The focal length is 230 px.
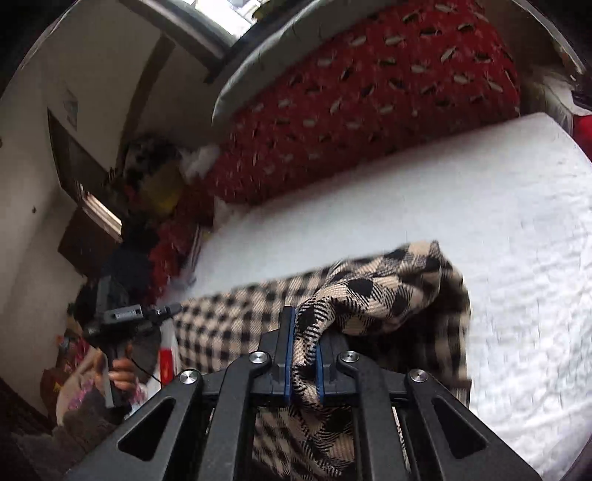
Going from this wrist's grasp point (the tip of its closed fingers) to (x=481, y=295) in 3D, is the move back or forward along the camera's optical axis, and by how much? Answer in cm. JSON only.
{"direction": "forward", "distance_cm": 5.8}

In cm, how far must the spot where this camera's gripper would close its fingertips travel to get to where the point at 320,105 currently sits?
47.4

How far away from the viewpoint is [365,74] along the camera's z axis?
1.121 feet

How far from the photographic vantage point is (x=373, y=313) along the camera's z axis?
103mm

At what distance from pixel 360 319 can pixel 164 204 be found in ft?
3.845

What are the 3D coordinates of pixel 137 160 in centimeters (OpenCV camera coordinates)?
(-79.4, -44.4, 87.0)

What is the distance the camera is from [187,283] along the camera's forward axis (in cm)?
78.8

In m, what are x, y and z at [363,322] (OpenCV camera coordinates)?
(0.033, 0.036, 0.105)

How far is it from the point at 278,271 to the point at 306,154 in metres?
0.314

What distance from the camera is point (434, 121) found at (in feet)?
1.198

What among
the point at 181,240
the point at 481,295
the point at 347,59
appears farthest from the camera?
the point at 181,240

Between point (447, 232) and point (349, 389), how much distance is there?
10.72 inches

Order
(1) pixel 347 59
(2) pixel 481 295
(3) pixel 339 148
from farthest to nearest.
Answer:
(3) pixel 339 148
(1) pixel 347 59
(2) pixel 481 295

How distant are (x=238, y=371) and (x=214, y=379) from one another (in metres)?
0.011

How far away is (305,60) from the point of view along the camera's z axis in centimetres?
35.5

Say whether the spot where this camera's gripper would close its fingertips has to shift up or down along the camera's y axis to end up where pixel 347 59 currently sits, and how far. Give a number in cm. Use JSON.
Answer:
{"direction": "up", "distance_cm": 41.4}

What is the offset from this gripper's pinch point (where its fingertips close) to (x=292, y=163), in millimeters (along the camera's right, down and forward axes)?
(-13, -276, 473)

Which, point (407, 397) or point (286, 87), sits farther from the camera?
point (286, 87)

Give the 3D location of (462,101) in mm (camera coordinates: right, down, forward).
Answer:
(341, -306, 298)

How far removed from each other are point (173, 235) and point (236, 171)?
56.0cm

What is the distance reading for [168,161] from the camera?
0.948 metres

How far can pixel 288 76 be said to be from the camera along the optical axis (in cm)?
39.7

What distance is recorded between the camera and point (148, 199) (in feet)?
3.139

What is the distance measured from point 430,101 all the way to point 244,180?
60.0 centimetres

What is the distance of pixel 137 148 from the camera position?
85.4 centimetres

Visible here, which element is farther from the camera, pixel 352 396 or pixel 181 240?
pixel 181 240
